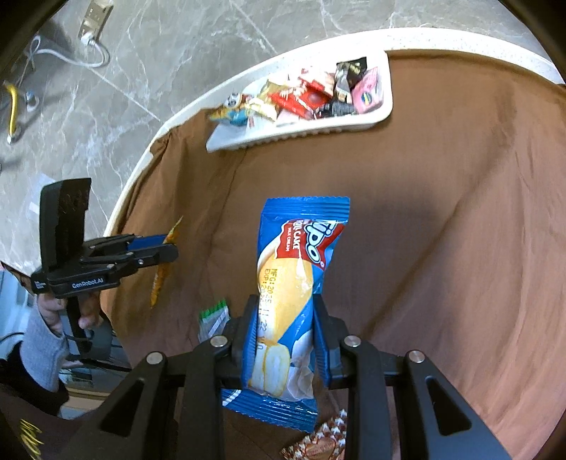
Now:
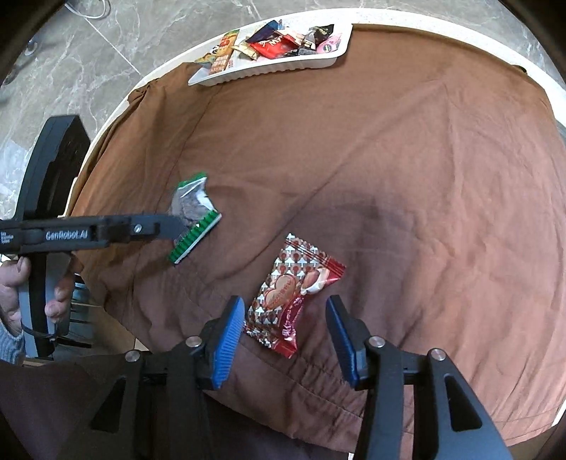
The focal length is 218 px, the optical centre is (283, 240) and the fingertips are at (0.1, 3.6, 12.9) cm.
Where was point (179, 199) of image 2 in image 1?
[206, 334]
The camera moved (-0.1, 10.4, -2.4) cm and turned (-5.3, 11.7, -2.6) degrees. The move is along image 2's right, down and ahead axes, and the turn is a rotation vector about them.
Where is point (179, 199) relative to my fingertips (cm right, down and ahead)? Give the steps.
Same point in image 1: (206, 334)
Lens distortion: too large to triangulate
Depth ≈ 18.8 cm
Right of the camera ≈ -9.9 cm
Down from the camera ≈ -3.9 cm
From the fingertips = (right, down, depth) - fingertips = (-9.9, -3.9, 18.8) - (0.1, 3.6, 12.9) = (-10.0, -7.5, 5.9) cm
Would closing now pinch that exact spot? no
